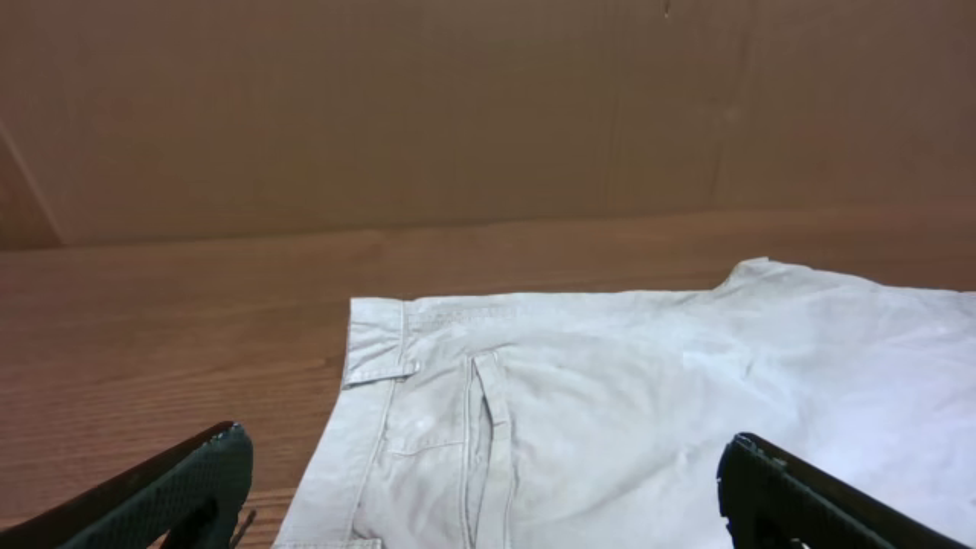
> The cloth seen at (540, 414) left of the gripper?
no
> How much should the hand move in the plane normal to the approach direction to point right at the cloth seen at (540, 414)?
Move 0.032 metres right and 0.142 metres down.
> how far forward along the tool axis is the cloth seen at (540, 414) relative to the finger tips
0.171 metres in the pointing direction.
